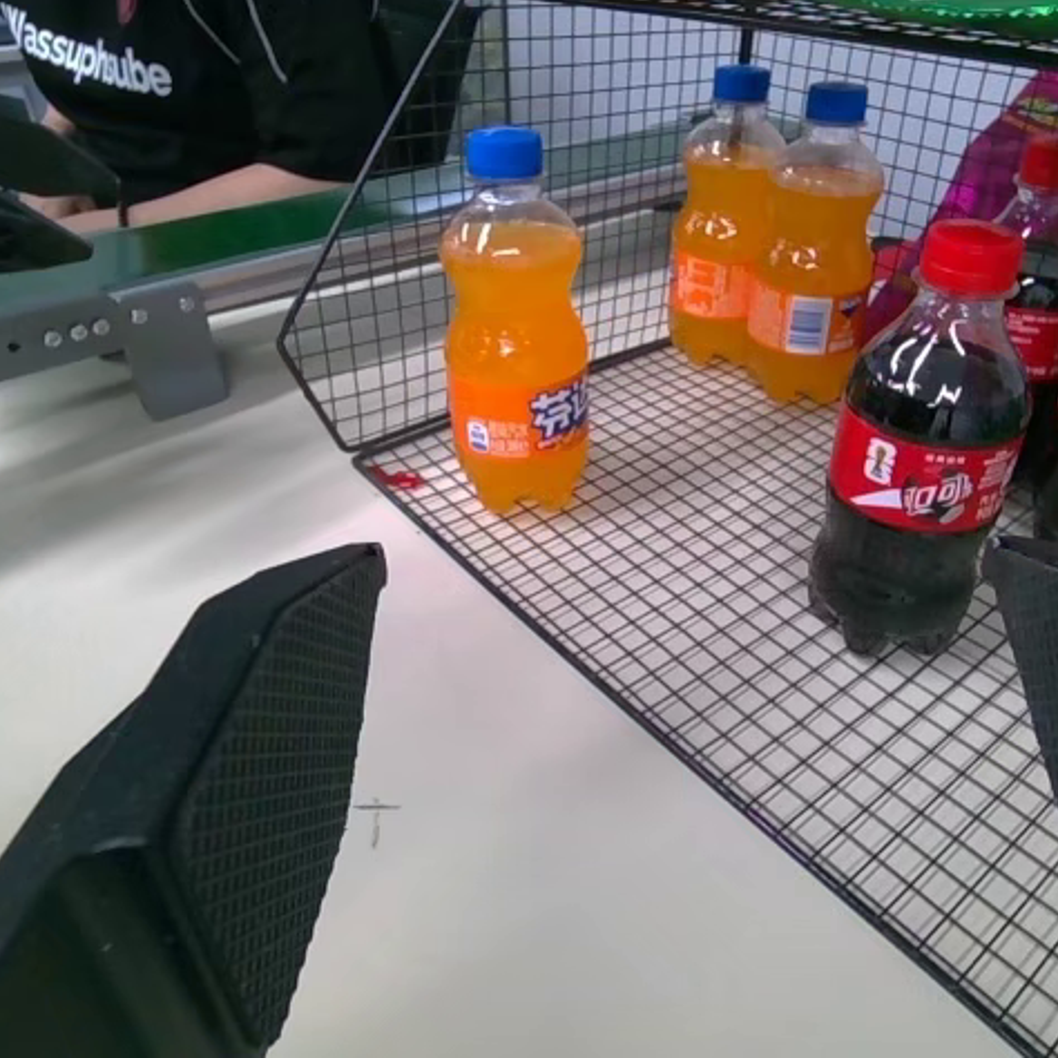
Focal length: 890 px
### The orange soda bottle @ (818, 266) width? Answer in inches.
Approx. 2.0 inches.

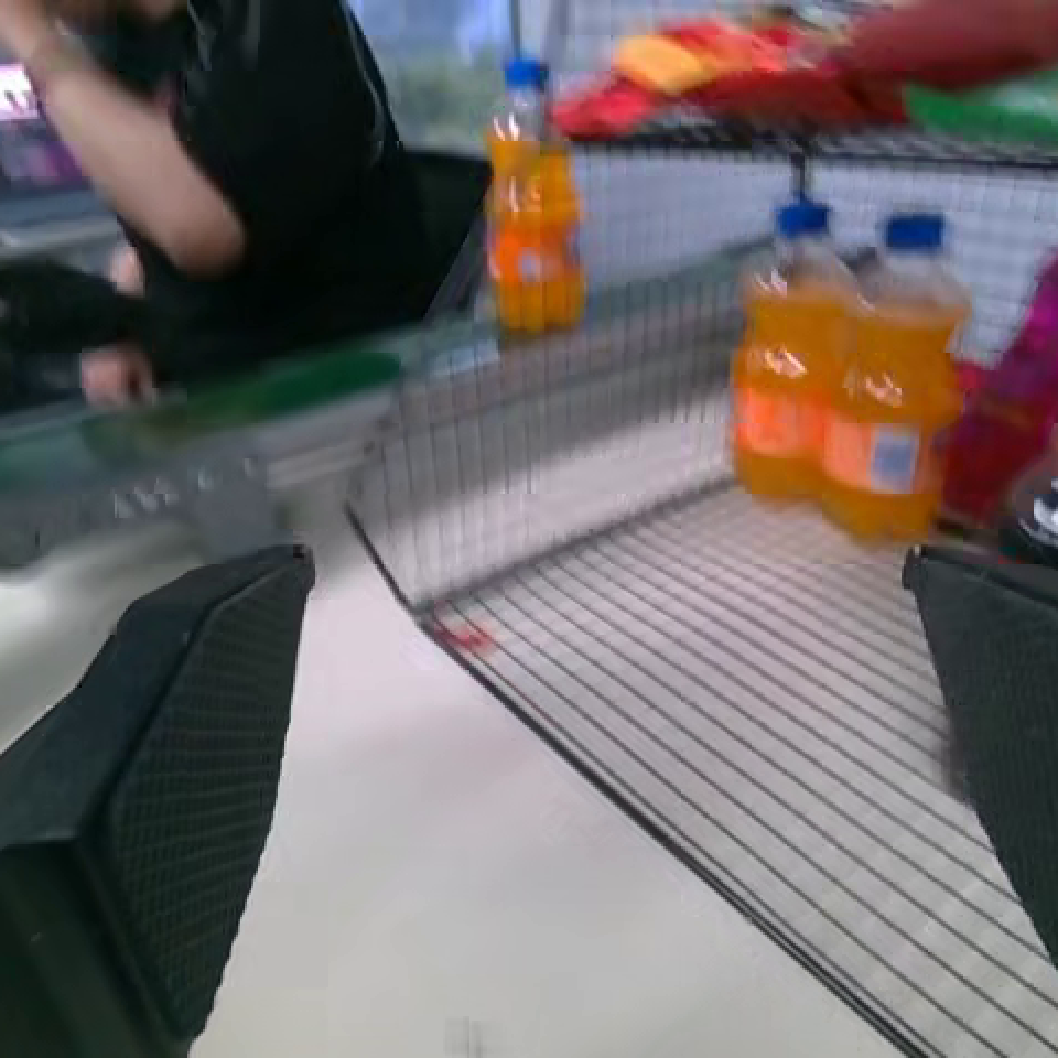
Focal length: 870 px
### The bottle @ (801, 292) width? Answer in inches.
Approx. 2.2 inches.

